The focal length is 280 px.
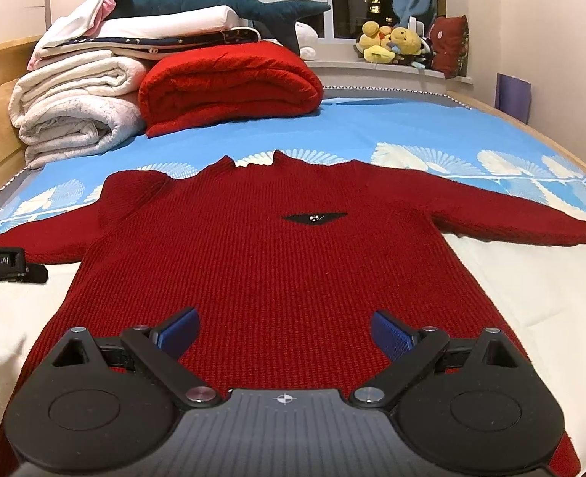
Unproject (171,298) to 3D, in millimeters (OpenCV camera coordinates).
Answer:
(-124, 60, 269)

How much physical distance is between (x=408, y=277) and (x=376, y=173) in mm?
227

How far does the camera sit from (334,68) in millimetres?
1154

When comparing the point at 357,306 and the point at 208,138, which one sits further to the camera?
the point at 208,138

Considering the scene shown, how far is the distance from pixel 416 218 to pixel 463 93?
1.387m

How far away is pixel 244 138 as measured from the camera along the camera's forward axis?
688 millimetres

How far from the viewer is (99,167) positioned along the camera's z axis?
642 millimetres

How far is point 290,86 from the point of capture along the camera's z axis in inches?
29.44

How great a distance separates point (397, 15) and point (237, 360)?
2100 millimetres

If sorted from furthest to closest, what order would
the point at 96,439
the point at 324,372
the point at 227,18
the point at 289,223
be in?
1. the point at 227,18
2. the point at 289,223
3. the point at 324,372
4. the point at 96,439

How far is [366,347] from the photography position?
21.8cm

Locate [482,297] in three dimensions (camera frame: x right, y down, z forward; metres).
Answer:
(0.189, 0.057, 0.234)

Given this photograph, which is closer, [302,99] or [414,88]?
[302,99]

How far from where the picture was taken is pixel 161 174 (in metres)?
0.441

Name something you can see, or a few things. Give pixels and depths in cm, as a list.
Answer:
- red sweater (281, 263): 30.4 cm
- bed (422, 122): 78.7 cm
- folded red blanket (231, 88): 73.5 cm

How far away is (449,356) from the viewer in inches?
3.09

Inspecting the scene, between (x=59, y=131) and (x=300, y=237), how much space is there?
96.2 cm

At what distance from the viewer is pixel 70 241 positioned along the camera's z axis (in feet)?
1.151
